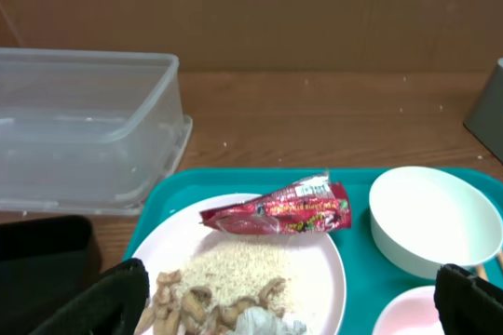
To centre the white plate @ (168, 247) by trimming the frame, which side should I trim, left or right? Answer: right
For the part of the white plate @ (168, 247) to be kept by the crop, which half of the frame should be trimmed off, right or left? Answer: right
